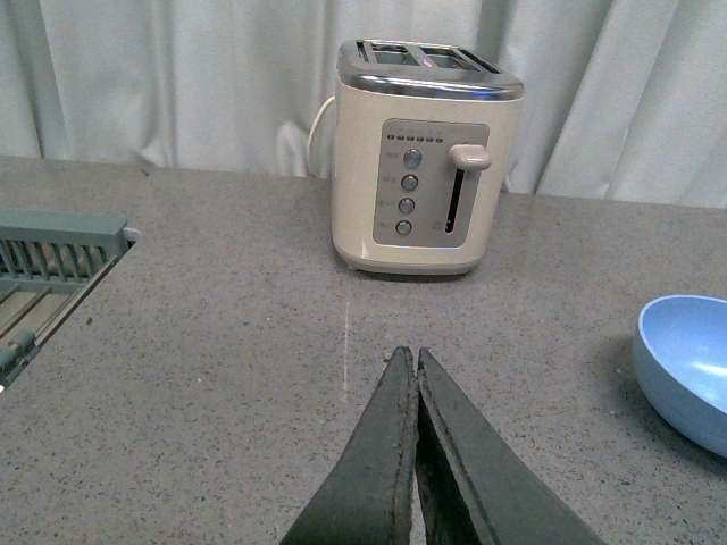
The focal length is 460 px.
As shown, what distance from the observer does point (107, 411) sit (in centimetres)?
30.0

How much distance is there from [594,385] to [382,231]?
214mm

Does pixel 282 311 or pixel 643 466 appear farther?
pixel 282 311

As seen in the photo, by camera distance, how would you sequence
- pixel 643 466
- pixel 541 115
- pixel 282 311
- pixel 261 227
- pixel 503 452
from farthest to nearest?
pixel 541 115 → pixel 261 227 → pixel 282 311 → pixel 643 466 → pixel 503 452

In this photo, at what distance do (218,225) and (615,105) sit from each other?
0.530m

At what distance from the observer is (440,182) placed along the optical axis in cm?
38.5

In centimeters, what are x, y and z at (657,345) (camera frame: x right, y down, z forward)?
(23.4, 5.3, 35.8)

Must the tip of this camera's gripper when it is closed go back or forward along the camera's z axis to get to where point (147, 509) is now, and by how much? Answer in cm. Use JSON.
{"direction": "forward", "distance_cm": 14.6}

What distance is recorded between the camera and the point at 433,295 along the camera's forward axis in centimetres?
43.7

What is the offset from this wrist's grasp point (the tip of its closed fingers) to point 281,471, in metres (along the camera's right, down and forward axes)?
(-0.059, 0.097, 0.169)

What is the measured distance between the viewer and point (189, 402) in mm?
310

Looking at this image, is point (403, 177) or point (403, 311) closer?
point (403, 177)

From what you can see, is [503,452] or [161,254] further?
[161,254]

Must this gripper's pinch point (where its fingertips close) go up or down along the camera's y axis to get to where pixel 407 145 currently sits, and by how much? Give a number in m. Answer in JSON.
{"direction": "up", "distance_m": 0.127}

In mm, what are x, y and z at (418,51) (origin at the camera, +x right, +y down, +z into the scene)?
(57, -235, 464)

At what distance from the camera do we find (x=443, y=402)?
0.260 feet

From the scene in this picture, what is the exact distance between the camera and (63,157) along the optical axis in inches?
26.51

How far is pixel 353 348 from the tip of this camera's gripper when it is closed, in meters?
0.269

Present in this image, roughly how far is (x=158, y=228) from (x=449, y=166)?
1.105 ft

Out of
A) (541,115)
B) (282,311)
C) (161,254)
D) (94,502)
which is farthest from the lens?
(541,115)

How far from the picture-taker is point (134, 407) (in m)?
0.304

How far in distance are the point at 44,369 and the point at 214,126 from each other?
0.420 metres

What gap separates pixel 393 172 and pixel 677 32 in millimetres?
455

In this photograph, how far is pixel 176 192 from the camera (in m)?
0.600

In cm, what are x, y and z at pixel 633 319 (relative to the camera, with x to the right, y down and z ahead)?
(25.7, 3.8, 42.8)

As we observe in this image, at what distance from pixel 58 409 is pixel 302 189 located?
0.414m

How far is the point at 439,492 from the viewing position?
0.076m
